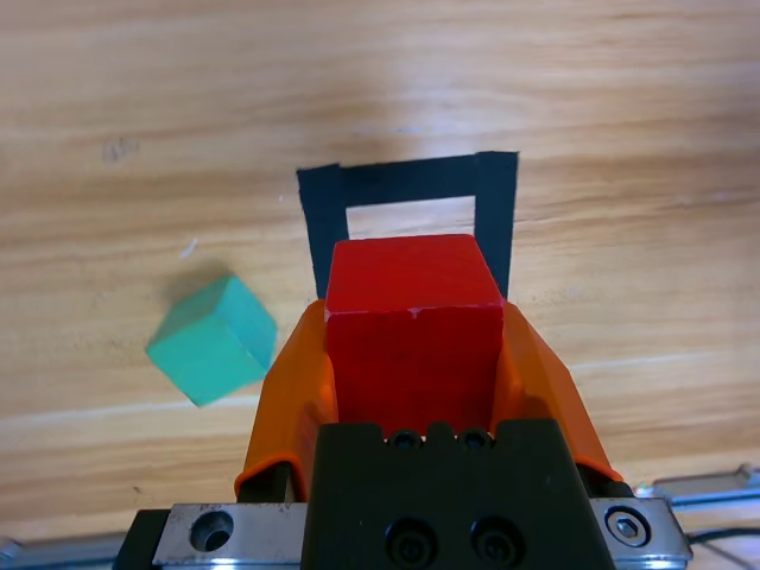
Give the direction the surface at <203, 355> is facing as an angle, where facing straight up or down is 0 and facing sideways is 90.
1 deg.
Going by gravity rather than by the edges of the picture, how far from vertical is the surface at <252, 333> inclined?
1 deg.
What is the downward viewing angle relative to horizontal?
62 deg.
